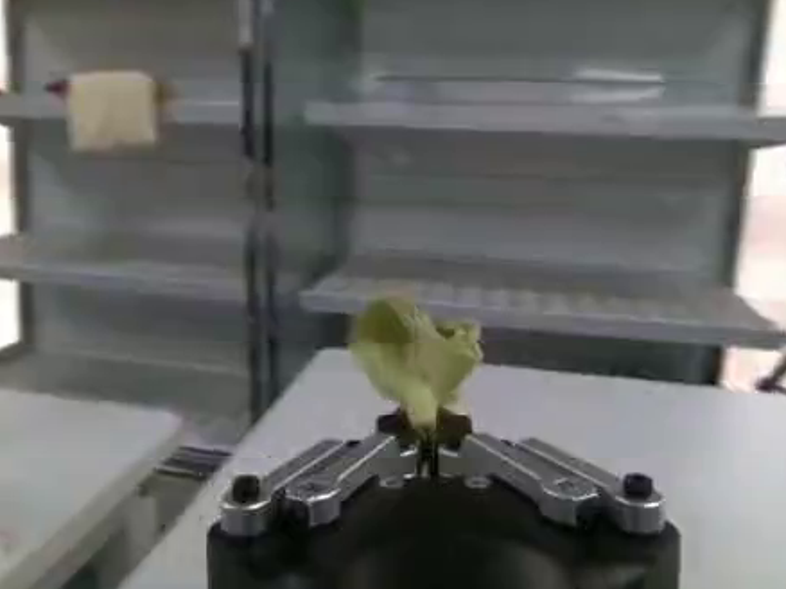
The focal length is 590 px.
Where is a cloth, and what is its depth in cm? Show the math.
Location: (112, 97)
Endpoints: (113, 72), (113, 148)
Span in the image = 148 - 72 = 76 px
Real span: about 14.8 cm
Distance = focal length * real span / span in the image = 590 * 14.8 / 76 = 114.9 cm
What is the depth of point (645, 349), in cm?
139.5
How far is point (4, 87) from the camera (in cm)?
164.2
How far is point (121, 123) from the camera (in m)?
1.184
